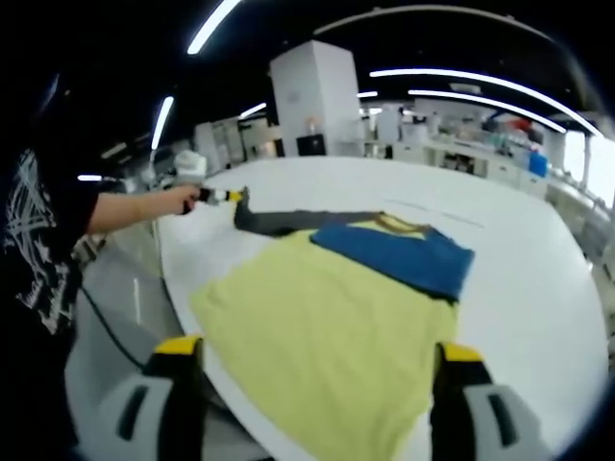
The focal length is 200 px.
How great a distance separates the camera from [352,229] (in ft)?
1.354

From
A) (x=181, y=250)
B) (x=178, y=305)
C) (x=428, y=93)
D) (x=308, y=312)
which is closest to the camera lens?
(x=308, y=312)

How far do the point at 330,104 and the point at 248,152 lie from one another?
12.502 feet

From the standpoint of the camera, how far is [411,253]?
1.054 feet

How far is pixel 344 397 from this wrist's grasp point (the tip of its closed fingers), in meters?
0.095

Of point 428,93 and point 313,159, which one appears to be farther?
point 428,93

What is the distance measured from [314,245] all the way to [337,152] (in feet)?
9.174

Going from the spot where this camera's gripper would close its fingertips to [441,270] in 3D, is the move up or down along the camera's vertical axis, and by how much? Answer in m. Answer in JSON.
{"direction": "up", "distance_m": 0.024}

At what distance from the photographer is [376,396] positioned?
154 mm

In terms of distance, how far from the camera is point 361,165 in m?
0.973

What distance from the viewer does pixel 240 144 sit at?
17.051 ft

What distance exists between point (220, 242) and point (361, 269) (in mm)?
350

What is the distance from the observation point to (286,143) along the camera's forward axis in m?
3.011

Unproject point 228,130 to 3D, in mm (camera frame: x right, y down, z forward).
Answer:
(-2569, -3560, 4801)

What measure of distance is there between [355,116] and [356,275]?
133.15 inches

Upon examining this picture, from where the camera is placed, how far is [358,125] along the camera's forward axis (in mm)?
2289

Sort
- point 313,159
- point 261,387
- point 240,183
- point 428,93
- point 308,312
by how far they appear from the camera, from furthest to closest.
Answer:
point 428,93
point 313,159
point 240,183
point 308,312
point 261,387

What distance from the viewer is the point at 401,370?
0.170 metres

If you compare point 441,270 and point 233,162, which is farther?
point 233,162

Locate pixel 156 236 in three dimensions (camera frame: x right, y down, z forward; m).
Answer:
(-0.604, -0.053, 0.594)

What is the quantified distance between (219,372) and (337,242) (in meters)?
0.293

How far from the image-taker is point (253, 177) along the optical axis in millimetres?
1097

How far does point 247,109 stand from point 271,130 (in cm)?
104.4

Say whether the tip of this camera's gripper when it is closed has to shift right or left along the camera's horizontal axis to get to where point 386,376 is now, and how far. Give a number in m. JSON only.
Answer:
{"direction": "right", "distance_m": 0.061}

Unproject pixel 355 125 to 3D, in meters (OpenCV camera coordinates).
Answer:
(0.542, -1.714, 2.347)

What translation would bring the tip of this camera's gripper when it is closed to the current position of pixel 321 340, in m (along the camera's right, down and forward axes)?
(-0.004, 0.050, 0.093)

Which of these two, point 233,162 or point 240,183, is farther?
point 233,162
